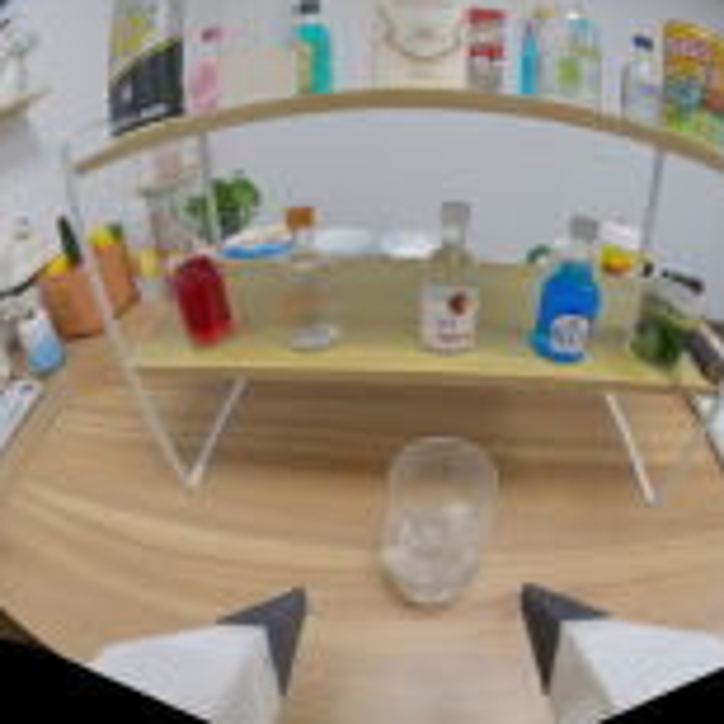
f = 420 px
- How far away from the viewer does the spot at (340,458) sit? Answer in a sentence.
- The distance from the camera to the spot at (340,458) is 41.1cm.
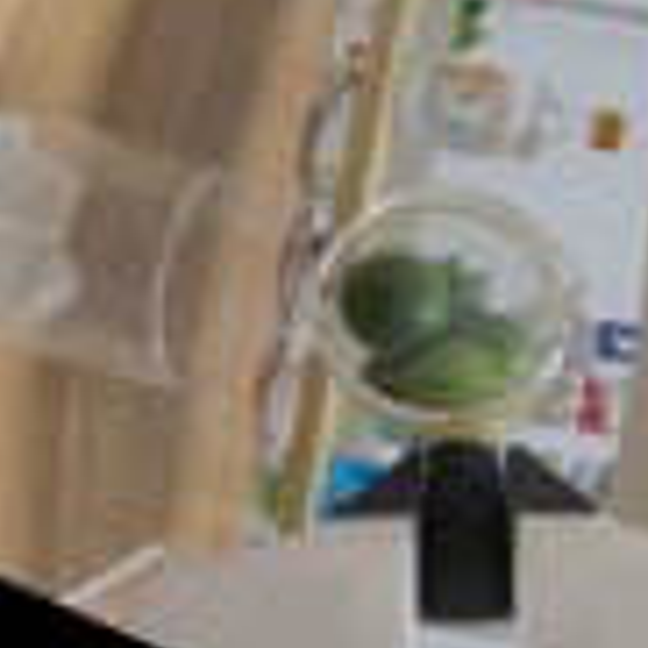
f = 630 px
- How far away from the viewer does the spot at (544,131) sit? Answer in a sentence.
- The distance from the camera to the spot at (544,131) is 23.3cm.
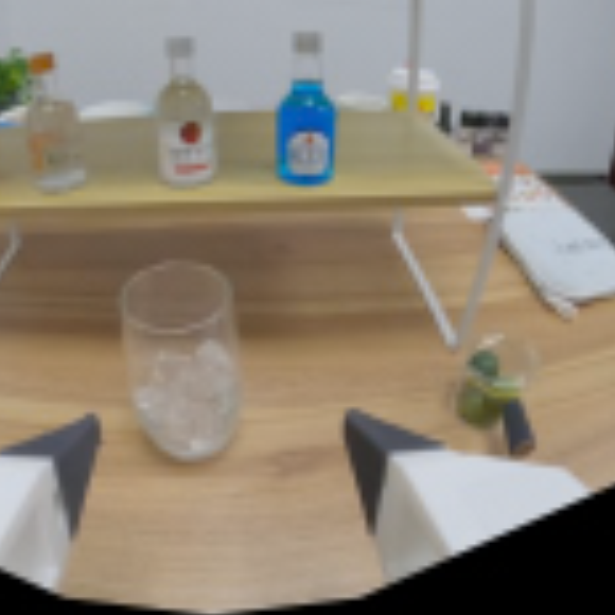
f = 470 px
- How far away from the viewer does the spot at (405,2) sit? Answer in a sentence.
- The distance from the camera to the spot at (405,2) is 176.0cm.
